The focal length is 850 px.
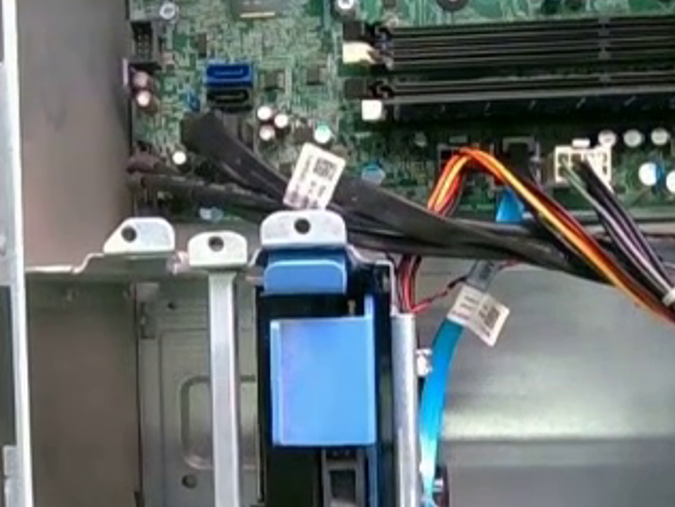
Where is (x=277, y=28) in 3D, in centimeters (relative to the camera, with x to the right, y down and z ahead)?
(-2.2, -8.3, 31.7)

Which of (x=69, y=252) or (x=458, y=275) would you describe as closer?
(x=69, y=252)

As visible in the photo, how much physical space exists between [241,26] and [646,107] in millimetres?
148

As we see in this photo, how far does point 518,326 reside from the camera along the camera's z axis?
0.325m

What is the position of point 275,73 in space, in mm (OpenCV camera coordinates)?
(-23, -66, 315)

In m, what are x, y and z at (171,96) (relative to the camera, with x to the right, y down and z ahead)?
(-0.062, -0.058, 0.318)

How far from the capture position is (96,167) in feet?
0.911

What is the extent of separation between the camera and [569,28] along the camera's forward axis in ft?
1.003

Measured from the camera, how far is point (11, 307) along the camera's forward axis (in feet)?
0.539

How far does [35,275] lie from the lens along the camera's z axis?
180 millimetres

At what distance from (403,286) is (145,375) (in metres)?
0.126

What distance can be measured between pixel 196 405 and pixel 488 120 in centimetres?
15.5

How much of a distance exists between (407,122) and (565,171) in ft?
0.199

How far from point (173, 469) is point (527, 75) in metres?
0.200

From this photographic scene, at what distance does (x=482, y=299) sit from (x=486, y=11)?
0.110 metres

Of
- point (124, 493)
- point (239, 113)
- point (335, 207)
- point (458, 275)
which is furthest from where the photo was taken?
point (239, 113)

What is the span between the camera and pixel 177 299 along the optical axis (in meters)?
0.330

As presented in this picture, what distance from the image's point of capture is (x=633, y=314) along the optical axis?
12.71 inches

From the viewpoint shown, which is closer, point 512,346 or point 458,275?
point 458,275

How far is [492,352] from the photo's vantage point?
32.5cm

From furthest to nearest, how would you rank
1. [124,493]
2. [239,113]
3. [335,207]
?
[239,113]
[124,493]
[335,207]

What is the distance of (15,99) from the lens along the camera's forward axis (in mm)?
167
